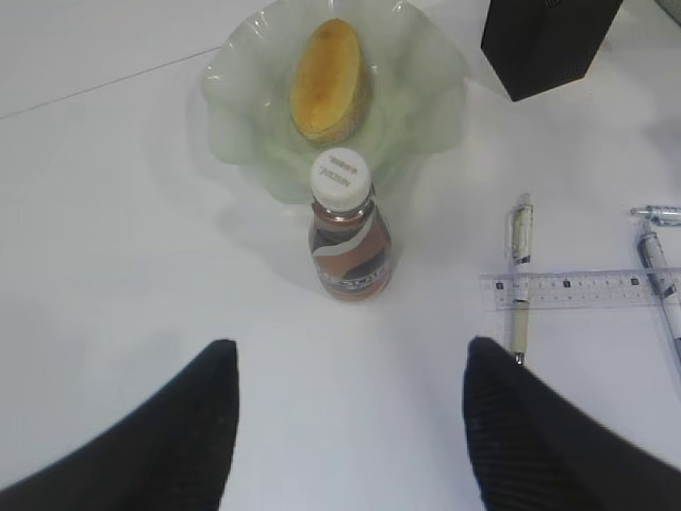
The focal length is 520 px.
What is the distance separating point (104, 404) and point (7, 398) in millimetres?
78

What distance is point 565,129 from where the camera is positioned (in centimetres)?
46.7

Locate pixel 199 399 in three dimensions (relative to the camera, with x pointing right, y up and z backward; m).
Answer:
(-0.025, -0.028, -0.092)

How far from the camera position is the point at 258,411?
0.389 meters

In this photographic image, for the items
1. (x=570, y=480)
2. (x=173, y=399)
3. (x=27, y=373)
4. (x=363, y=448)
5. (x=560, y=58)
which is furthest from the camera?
(x=560, y=58)

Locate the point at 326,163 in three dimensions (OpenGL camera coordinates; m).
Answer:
(-0.008, 0.039, -0.269)

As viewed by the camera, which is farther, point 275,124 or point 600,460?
point 275,124

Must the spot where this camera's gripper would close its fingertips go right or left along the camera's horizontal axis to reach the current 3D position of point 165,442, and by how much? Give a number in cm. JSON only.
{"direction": "left", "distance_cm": 2.8}

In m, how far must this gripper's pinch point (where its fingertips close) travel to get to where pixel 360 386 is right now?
0.281

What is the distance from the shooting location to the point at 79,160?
1.605ft

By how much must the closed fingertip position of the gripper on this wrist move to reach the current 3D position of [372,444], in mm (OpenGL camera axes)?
(20, -115, -254)

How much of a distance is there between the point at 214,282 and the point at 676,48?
47.3 cm

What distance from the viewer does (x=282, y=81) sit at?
0.497m

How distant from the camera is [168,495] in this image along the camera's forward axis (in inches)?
3.05

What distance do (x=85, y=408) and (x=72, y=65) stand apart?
0.342m

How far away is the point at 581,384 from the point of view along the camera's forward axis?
14.96 inches

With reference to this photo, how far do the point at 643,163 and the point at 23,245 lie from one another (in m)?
0.535

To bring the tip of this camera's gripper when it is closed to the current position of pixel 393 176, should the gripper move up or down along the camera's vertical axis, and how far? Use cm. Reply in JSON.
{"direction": "up", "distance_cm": 8.5}

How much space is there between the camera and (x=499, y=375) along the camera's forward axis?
0.321 feet

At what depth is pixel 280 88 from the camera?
0.496m

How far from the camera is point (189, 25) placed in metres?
0.546

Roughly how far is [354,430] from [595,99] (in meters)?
0.357

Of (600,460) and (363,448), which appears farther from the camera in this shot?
(363,448)

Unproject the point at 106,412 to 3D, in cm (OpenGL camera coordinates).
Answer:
(-17.6, -13.1, -39.6)

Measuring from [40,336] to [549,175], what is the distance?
1.444 ft

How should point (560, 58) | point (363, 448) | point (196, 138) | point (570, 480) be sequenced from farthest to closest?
point (196, 138) > point (560, 58) > point (363, 448) > point (570, 480)

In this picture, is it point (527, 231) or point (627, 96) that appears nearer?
point (527, 231)
